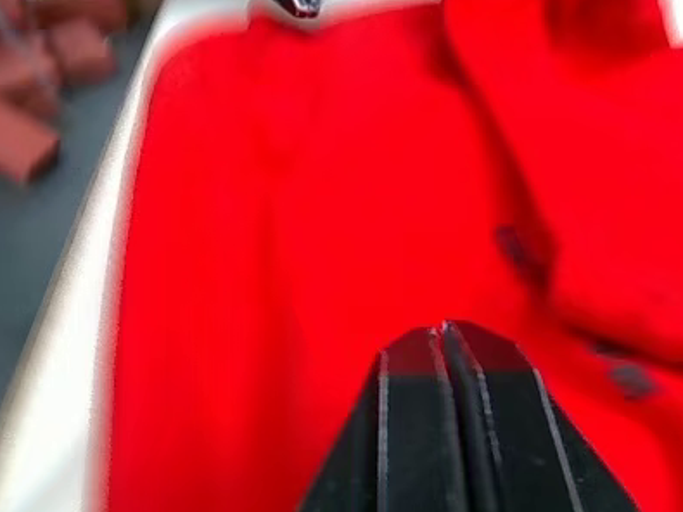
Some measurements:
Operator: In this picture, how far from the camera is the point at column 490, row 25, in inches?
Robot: Approximately 8.7 in.
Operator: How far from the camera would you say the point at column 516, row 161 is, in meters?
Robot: Approximately 0.190 m.
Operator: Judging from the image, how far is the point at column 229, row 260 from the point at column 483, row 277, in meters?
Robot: Approximately 0.064 m.
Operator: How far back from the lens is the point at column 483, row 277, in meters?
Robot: Approximately 0.166 m.
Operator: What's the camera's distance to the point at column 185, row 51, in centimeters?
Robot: Approximately 22.4 cm.
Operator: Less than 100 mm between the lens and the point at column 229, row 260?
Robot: Nope.
